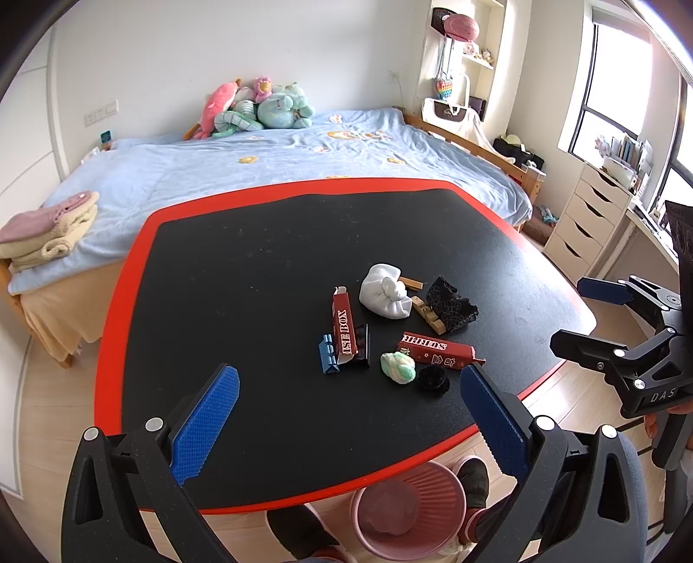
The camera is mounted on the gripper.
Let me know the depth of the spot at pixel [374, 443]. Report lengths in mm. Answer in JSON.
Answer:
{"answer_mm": 198}
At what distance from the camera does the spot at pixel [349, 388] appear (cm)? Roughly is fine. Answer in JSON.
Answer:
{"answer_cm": 23}
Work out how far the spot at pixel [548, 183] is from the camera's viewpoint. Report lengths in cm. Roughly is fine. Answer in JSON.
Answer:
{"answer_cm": 161}
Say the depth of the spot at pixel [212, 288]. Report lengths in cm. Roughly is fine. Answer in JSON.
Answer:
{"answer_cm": 30}
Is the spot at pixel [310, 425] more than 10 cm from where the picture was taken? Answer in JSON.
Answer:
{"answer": true}
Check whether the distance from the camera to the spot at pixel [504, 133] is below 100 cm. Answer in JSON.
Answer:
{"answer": false}
